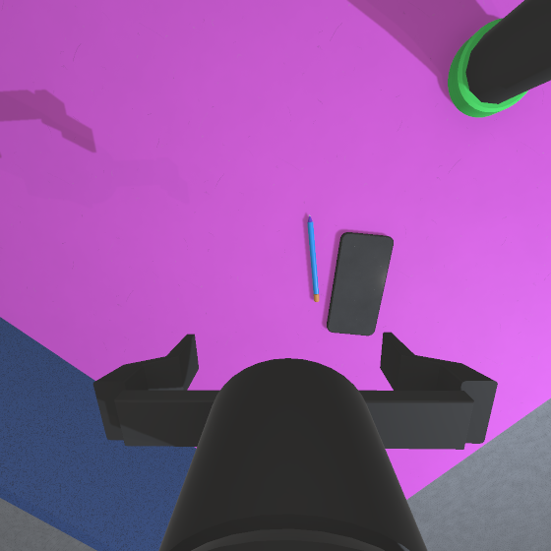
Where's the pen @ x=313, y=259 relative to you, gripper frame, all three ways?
Right 1.5 inches / up 0.3 inches / forward 8.7 inches
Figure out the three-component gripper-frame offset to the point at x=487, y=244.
Right 11.0 inches / up 1.1 inches / forward 9.3 inches
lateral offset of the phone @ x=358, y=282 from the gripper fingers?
Right 4.1 inches
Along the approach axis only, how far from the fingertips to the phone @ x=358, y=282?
About 8.8 inches
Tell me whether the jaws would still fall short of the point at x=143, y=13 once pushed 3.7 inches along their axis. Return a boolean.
True
